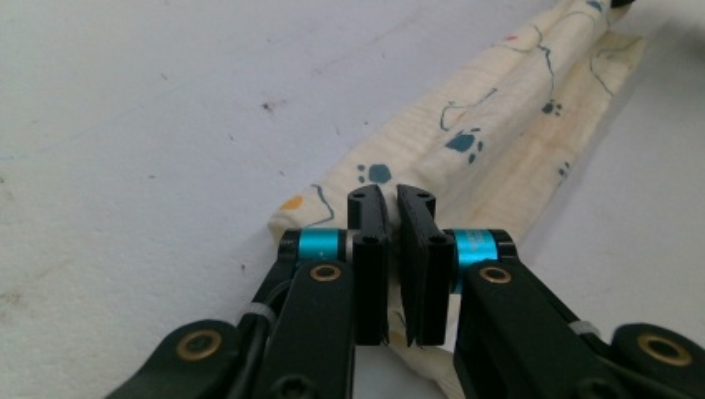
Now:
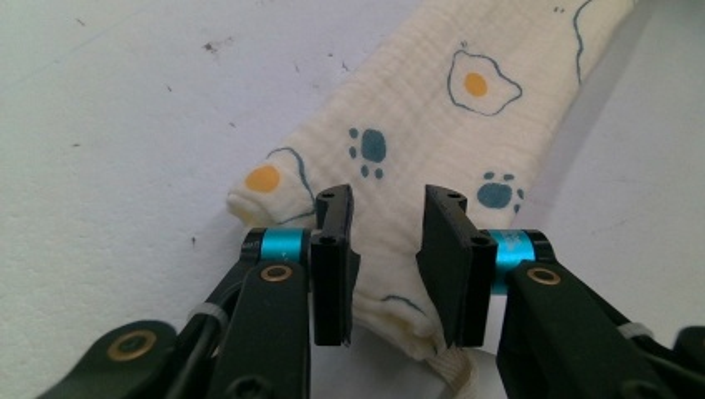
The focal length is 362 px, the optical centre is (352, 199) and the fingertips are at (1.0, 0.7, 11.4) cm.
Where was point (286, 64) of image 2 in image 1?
[329, 127]
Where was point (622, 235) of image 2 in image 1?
[607, 301]
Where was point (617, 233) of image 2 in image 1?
[603, 299]
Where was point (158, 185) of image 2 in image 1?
[217, 217]
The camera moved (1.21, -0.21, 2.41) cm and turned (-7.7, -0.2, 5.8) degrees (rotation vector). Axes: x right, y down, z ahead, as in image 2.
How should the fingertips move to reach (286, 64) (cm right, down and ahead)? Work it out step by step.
In image 1: (329, 127)
Lens distortion: small
Corrected for the turn = (329, 127) rotated by (7.7, 0.2, -5.8) degrees = (320, 78)
Shift in x = 320 - 286 = 34 px
Pixels from centre = 320 - 352 = -32 px
Depth = (focal length * move right - pixels from centre * move ahead) / shift = (362 * 1.21 - (-32) * 2.41) / 34 = (438.02 - (-77.12)) / 34 = 515.14 / 34 = 15.2 cm
Right of the camera = (x - centre x) * depth / focal length = (286 - 352) * 15.2 / 362 = -2.8 cm
Down from the camera = (y - centre y) * depth / focal length = (64 - 199) * 15.2 / 362 = -5.7 cm
From the fingertips = (right, down, depth) - fingertips = (-2.8, -5.7, 15.2) - (1.0, 0.7, 11.4) = (-3.8, -6.4, 3.8) cm
Between the fingers? no
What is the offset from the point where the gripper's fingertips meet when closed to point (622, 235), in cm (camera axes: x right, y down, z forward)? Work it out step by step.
In image 1: (607, 301)
Lens distortion: small
Corrected for the turn = (607, 301) rotated by (7.7, 0.2, -5.8) degrees = (609, 225)
Shift in x = 609 - 622 = -13 px
Pixels from centre = 609 - 352 = 257 px
Depth = (focal length * move right - pixels from centre * move ahead) / shift = (362 * 1.21 - 257 * 2.41) / (-13) = (438.02 - 619.37) / (-13) = -181.35 / (-13) = 13.9 cm
Right of the camera = (x - centre x) * depth / focal length = (622 - 352) * 13.9 / 362 = 10.4 cm
Down from the camera = (y - centre y) * depth / focal length = (235 - 199) * 13.9 / 362 = 1.4 cm
From the fingertips = (right, down, depth) - fingertips = (10.4, 1.4, 13.9) - (1.0, 0.7, 11.4) = (9.4, 0.7, 2.5) cm
Between the fingers? no
